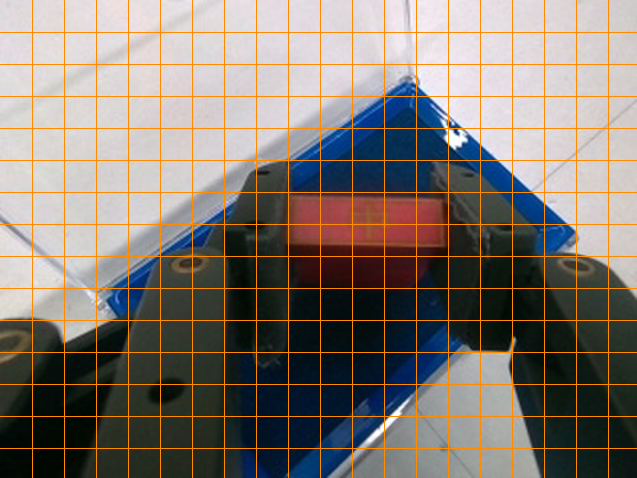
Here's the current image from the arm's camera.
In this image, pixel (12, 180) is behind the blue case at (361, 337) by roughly 3.2 cm.
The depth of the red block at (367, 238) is 9.7 cm.
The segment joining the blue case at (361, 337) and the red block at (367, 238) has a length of 4.6 cm.
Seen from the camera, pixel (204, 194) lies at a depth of 16.4 cm.
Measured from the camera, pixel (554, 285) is 7.0 cm away.
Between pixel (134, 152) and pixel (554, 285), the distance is 15.4 cm.
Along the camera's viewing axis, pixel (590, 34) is 19.9 cm out.
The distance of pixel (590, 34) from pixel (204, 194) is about 19.2 cm.
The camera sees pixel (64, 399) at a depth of 6.3 cm.
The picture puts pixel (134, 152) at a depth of 17.0 cm.
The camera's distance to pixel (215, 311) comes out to 6.6 cm.
